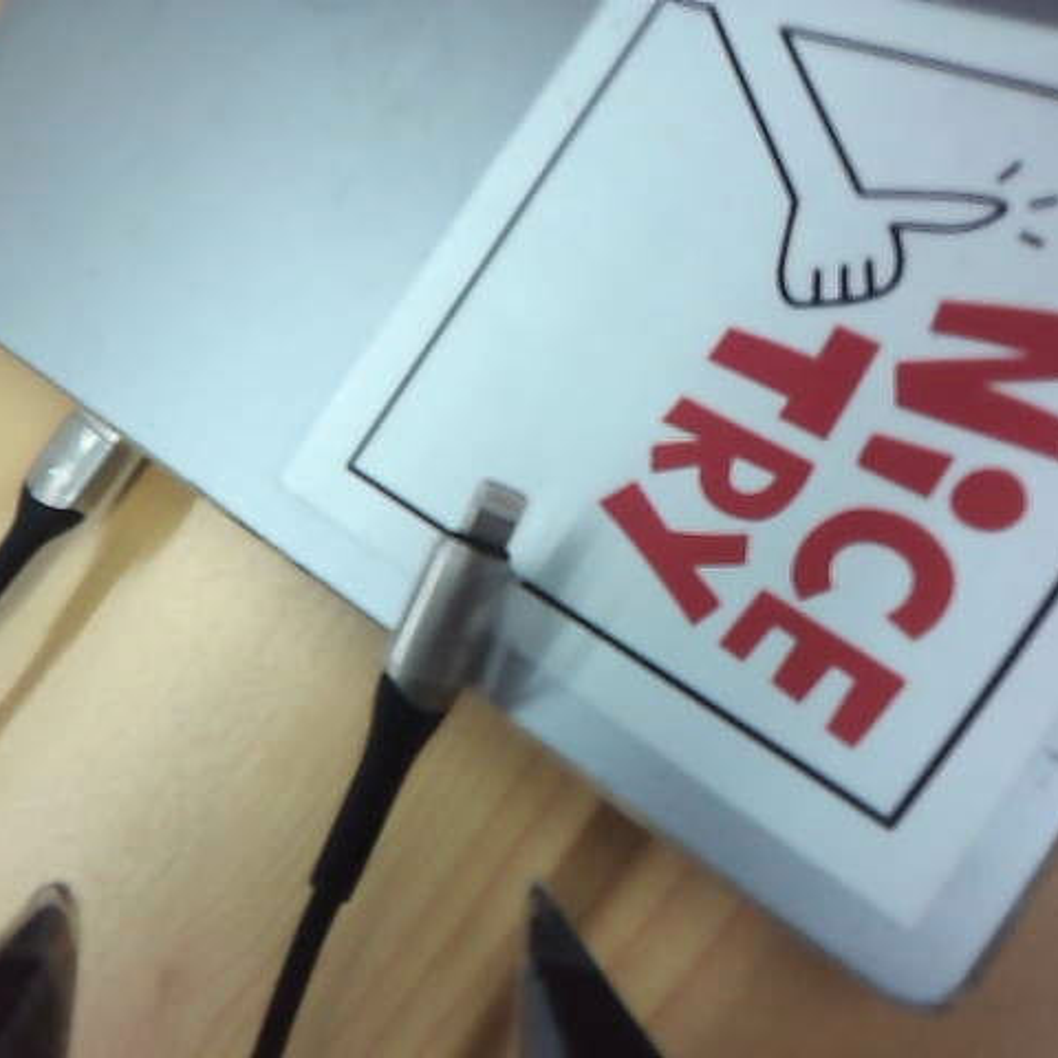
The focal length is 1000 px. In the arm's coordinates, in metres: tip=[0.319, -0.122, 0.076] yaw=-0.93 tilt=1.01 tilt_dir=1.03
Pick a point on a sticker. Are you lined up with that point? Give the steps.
Sticker: pixel (717, 419)
Going straight down, the gripper lands at: (483, 940)
Gap right in the picture ≈ 0.041 m
Gap up in the picture ≈ 0.055 m
Picture right, in the arm's axes = (cos(yaw), sin(yaw)) = (cos(-0.93), sin(-0.93)) = (0.598, -0.802)
Picture up, in the arm's axes = (-sin(yaw), cos(yaw)) = (0.802, 0.598)
Move = gap right × picture right + gap up × picture up = 0.041 × (0.598, -0.802) + 0.055 × (0.802, 0.598) = (0.069, 0.000) m
Target = tip + move = (0.319, -0.122) + (0.069, 0.000) = (0.388, -0.122) m
Length of the move = √(0.069² + 0.000²) = 0.069 m
Lined up (within 0.02 m)? 0.069 ≥ 0.02, so no
